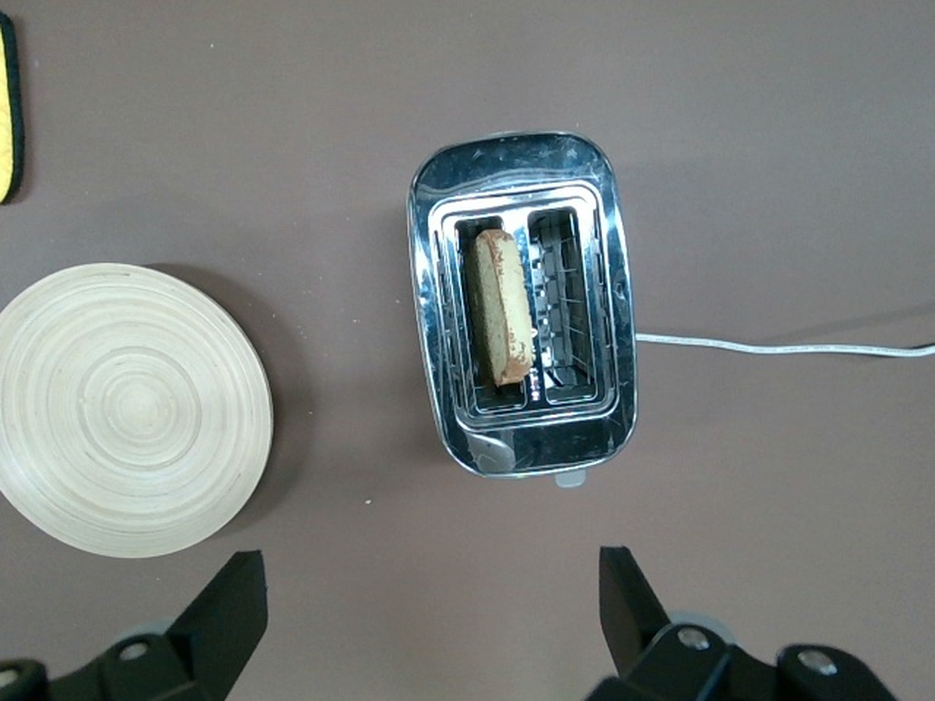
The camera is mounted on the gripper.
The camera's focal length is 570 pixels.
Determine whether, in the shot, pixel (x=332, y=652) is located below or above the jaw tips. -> In the shot, pixel (x=332, y=652) is below the jaw tips.
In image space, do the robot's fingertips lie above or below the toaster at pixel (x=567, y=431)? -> In the camera image, the robot's fingertips are below the toaster at pixel (x=567, y=431).
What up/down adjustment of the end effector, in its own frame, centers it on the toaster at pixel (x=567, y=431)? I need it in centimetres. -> You'd move 2.8 cm down.
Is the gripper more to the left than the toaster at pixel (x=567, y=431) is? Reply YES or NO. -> YES.
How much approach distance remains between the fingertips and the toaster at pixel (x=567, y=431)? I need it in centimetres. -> That'd be 25.4 cm.
